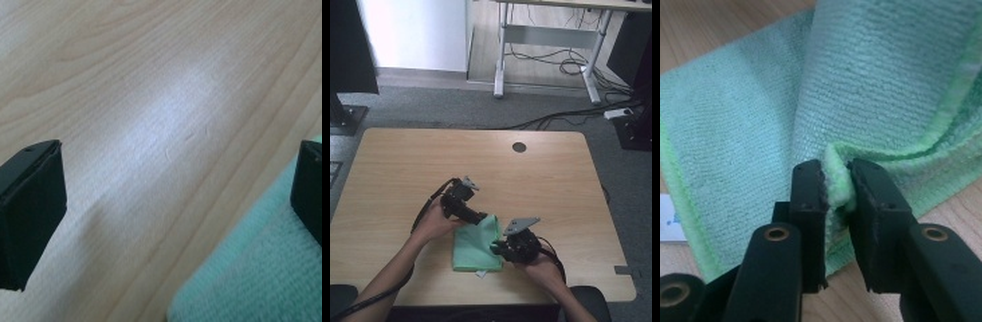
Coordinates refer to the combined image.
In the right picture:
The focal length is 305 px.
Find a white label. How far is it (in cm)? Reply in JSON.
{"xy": [666, 217], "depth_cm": 13.1}
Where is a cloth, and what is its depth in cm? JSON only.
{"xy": [877, 90], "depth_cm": 9.7}
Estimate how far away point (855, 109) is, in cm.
10.0
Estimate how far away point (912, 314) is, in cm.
6.8
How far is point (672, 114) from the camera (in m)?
0.147
